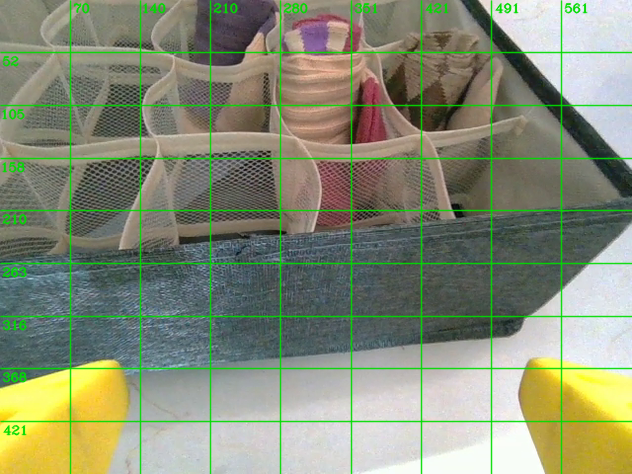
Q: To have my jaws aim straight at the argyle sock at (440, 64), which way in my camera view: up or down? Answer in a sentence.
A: That's a move up.
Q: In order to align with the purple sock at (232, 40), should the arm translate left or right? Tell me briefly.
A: Left!
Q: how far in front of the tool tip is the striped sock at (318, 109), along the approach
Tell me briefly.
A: Around 0.143 meters forward.
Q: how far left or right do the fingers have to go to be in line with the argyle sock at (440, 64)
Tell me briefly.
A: 0.062 meters right, roughly.
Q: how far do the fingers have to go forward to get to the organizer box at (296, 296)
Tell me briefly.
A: Around 0.050 meters forward.
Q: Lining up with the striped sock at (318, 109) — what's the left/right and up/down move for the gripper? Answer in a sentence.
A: Jog 0.002 meters left and 0.044 meters up.
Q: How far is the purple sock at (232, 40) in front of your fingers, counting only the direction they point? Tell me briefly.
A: Close to 0.201 meters.
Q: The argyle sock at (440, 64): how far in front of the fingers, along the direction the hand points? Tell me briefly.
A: The argyle sock at (440, 64): 0.154 meters.
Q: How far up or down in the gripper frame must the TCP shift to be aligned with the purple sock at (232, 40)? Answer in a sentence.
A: Shift 0.078 meters up to line up.
